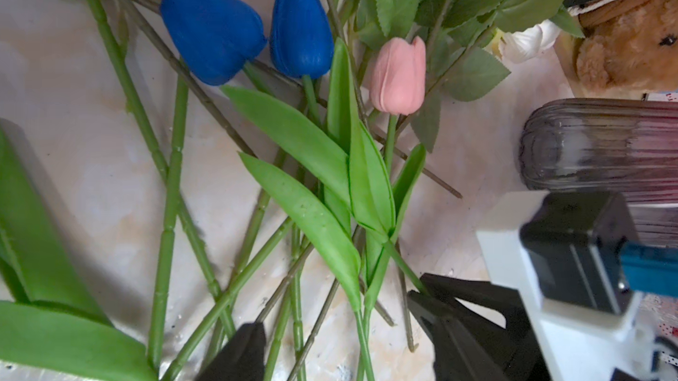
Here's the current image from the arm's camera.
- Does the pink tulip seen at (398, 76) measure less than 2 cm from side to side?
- no
